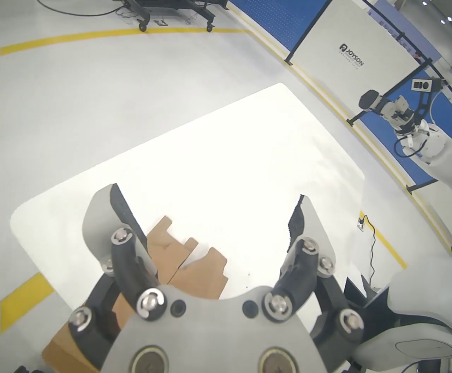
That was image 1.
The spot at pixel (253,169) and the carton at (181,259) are 29.3 cm apart.
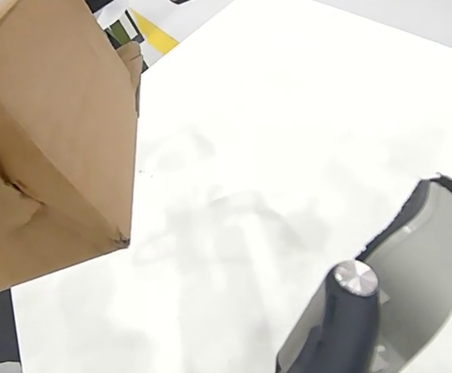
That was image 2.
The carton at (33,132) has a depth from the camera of 10.6 cm.
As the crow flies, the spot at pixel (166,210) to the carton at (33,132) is 36.0 cm.
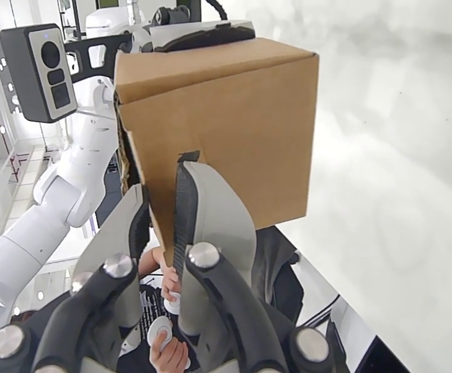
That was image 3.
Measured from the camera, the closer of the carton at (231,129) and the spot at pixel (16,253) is the carton at (231,129).
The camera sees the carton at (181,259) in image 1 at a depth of 27.0 cm.
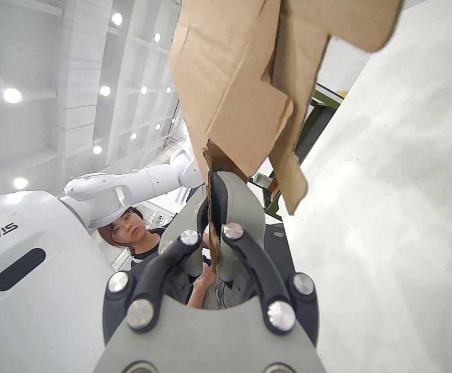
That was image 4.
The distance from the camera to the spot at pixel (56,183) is 406.8 cm.
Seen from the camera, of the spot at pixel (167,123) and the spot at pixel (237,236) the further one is the spot at pixel (167,123).
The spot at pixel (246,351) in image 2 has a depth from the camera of 34.8 cm.
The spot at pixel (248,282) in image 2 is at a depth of 38.0 cm.
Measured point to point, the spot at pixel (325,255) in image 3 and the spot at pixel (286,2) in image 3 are 29.6 cm apart.
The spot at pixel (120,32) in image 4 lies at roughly 388.0 cm from the camera.
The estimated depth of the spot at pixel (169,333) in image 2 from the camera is 38.1 cm.
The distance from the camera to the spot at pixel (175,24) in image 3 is 18.2 cm.
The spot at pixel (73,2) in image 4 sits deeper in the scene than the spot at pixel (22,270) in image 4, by 270.4 cm.
